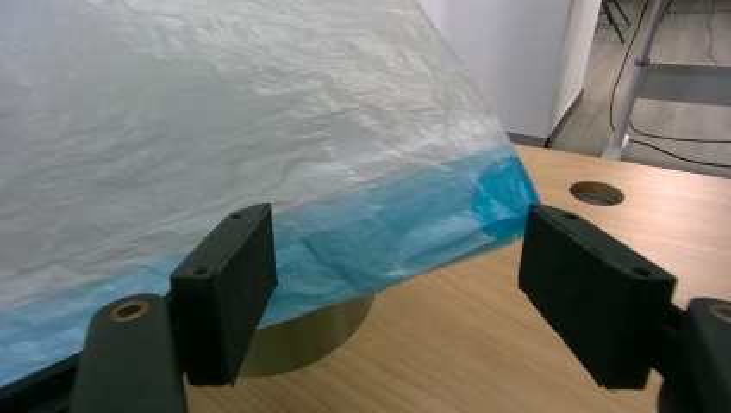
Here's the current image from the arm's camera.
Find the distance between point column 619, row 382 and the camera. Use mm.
71 mm
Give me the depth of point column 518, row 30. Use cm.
157.0 cm
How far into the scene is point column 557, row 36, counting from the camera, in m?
1.516 m
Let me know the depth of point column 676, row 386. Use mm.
60 mm
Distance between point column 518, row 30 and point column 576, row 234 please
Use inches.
69.8 in
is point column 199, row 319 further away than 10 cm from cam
No
